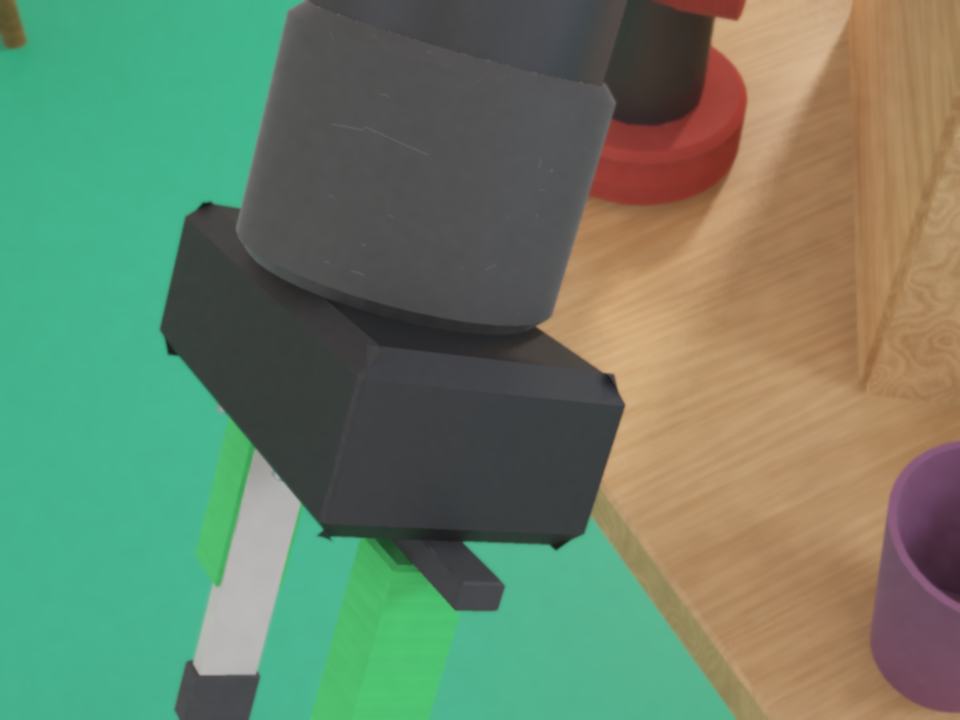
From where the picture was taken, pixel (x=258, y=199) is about 0.9 ft away.
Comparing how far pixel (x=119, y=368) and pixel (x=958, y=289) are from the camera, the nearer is pixel (x=958, y=289).
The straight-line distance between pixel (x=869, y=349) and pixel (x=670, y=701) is 2.1 ft.
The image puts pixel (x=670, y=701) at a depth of 3.9 ft.
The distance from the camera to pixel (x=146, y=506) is 4.3 ft.
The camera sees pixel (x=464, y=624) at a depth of 4.1 ft.
